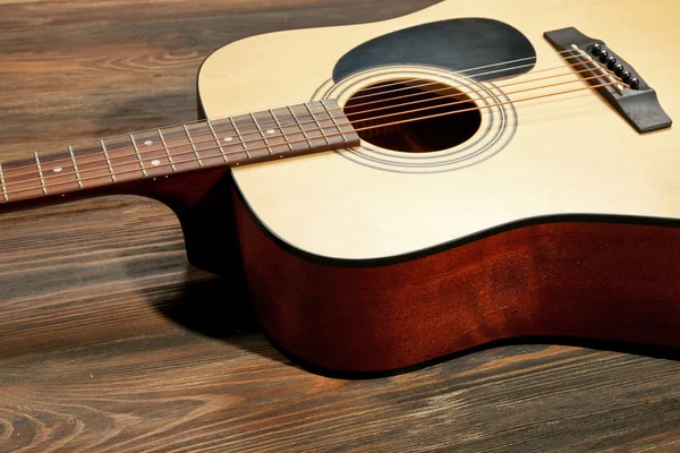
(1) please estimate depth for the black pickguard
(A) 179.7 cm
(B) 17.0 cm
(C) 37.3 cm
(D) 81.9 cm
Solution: (D) 81.9 cm
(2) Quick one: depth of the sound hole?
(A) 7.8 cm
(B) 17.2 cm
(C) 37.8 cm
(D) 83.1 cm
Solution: (D) 83.1 cm
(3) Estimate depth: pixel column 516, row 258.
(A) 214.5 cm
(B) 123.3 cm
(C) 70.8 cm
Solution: (C) 70.8 cm
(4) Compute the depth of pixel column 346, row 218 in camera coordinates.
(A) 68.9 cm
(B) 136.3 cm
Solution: (A) 68.9 cm
